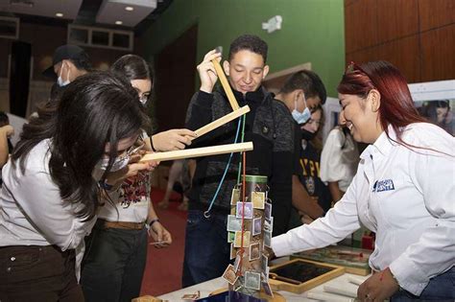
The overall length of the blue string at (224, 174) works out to 41cm.
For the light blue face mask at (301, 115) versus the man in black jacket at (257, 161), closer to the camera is the man in black jacket.
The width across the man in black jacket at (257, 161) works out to 40cm.
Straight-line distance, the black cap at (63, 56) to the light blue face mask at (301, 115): 127cm.
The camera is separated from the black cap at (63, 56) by 298cm.
